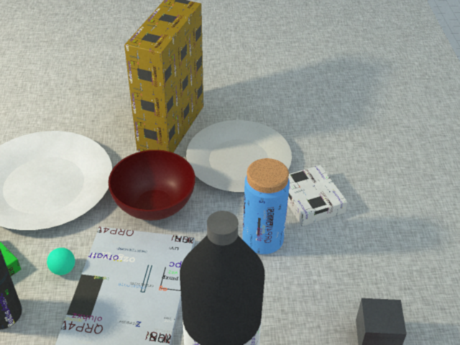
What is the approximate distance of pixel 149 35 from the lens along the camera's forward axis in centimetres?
101.0

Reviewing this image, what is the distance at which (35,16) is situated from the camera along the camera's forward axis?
1457mm

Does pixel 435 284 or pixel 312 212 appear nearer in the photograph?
pixel 435 284

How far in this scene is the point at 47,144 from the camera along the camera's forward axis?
3.724ft

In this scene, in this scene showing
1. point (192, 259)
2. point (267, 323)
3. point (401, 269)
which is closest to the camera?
point (192, 259)

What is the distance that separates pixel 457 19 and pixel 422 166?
78.31 inches

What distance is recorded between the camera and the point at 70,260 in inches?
36.82

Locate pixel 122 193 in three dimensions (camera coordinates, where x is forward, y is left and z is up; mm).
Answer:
(1046, 172, -34)

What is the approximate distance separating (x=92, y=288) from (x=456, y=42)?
2274 millimetres

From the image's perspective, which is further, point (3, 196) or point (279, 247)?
point (3, 196)

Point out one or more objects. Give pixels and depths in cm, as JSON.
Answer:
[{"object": "plate", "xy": [233, 152], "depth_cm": 114.0}, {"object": "block", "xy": [380, 322], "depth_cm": 84.1}]

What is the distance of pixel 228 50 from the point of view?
136.9cm

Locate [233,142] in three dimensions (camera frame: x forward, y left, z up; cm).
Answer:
(115.7, -0.7, 5.3)

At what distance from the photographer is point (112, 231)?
1000mm

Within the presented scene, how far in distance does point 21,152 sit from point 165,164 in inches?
10.17

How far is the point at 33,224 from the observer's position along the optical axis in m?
0.999

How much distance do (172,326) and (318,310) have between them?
0.675ft

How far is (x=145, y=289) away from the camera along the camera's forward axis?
92.4 cm
